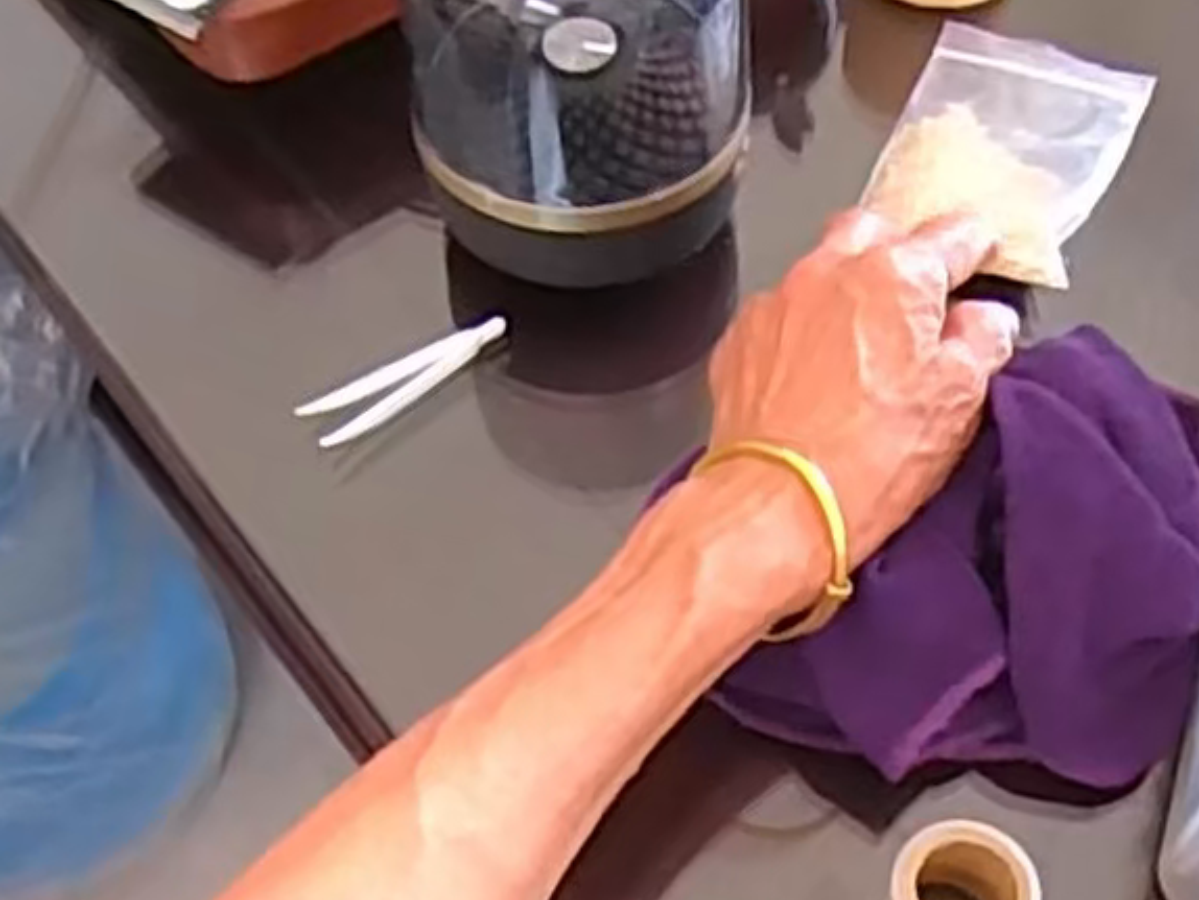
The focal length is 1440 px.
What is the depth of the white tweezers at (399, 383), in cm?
46.6
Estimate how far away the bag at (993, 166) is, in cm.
51.3
